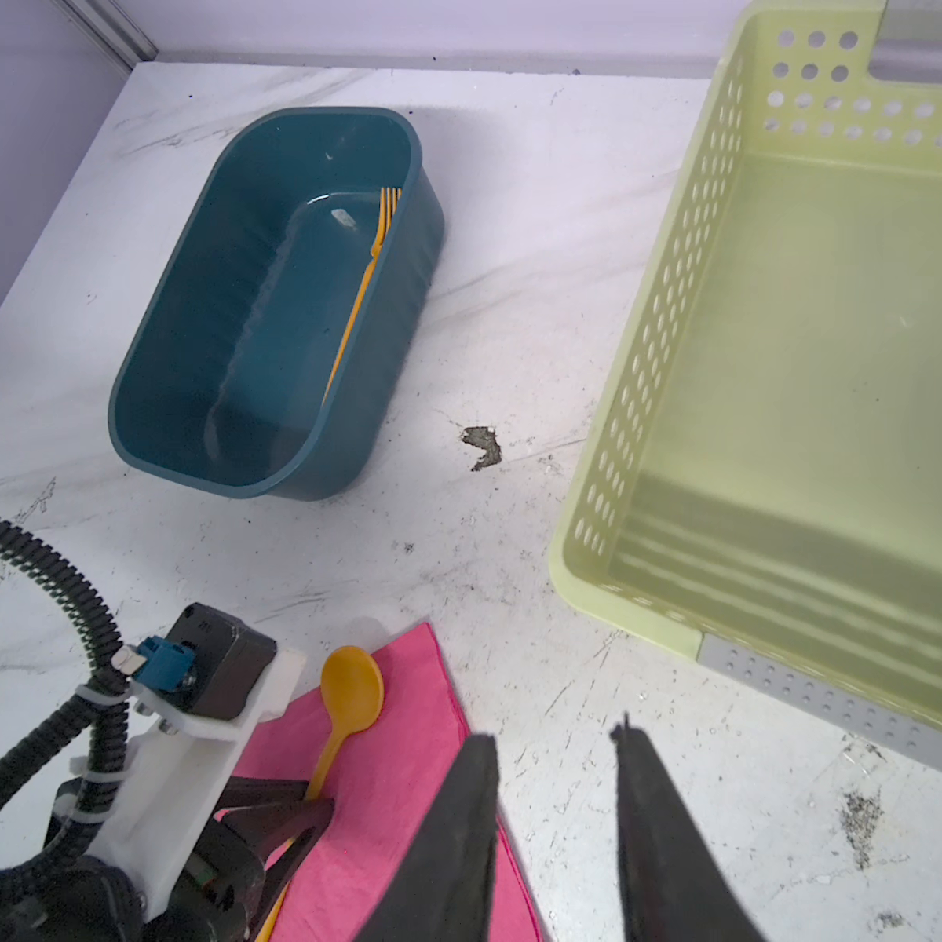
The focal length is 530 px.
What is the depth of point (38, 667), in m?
0.368
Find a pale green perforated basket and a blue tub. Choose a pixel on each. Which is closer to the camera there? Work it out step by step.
Pale green perforated basket: pixel (926, 485), depth ~ 25.7 cm
Blue tub: pixel (220, 417), depth ~ 38.1 cm
Comparison: 25.7 < 38.1
Closer to the camera: pale green perforated basket
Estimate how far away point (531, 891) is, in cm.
25.5
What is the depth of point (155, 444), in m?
0.337
